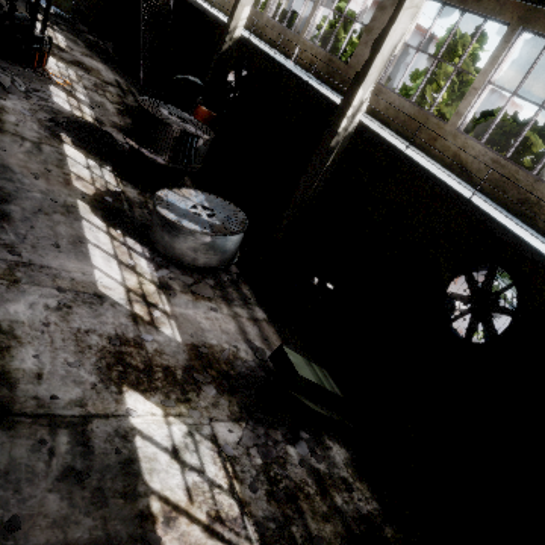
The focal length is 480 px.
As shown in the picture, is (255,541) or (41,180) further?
(41,180)

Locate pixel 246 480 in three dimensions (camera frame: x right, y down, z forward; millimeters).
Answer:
(-358, 2843, 6294)

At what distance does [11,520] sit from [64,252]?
5417 millimetres

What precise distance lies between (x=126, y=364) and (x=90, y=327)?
0.89 m

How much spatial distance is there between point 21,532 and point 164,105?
12048 millimetres

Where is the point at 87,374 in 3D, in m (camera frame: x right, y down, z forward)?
(-2.56, 1.45, 6.73)

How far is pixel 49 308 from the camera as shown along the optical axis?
759cm

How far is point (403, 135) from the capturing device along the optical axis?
1492cm

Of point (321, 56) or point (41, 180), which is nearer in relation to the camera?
point (41, 180)

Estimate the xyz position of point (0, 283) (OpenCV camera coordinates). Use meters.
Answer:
(-4.09, 0.22, 7.58)

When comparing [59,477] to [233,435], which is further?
[233,435]

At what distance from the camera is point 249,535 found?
219 inches

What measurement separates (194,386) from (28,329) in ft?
8.16

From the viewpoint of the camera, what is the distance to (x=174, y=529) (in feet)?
17.2

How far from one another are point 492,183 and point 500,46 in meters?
3.56

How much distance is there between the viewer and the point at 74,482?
206 inches

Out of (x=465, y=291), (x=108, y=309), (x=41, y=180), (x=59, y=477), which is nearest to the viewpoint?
(x=59, y=477)

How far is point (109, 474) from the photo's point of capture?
550 cm

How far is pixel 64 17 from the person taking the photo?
28470mm

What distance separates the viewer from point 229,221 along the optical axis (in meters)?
11.0

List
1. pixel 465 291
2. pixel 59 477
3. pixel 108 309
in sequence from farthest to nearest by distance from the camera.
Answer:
1. pixel 465 291
2. pixel 108 309
3. pixel 59 477

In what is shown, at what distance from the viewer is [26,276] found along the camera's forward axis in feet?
26.3

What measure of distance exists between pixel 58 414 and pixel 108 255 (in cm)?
432
